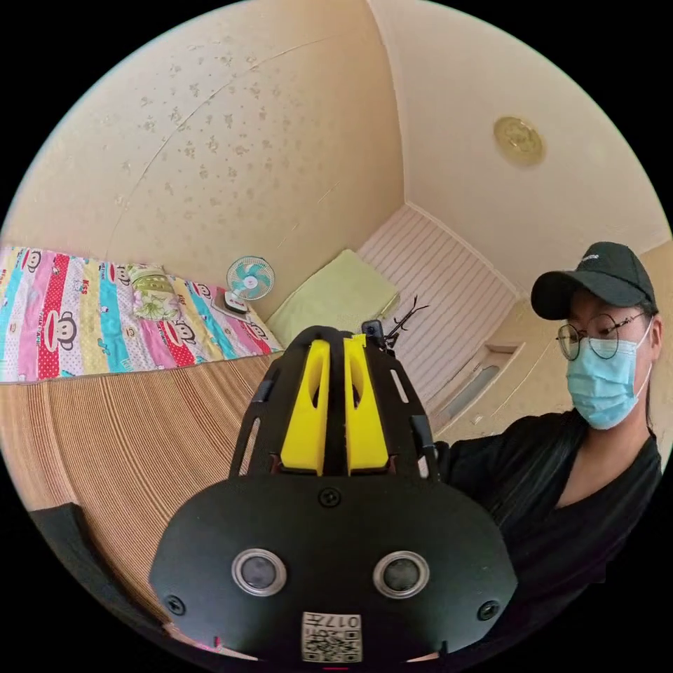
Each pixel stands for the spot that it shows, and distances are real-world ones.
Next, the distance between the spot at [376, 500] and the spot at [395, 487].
0.007 m
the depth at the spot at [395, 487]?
0.048 m
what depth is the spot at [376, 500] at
0.045 m
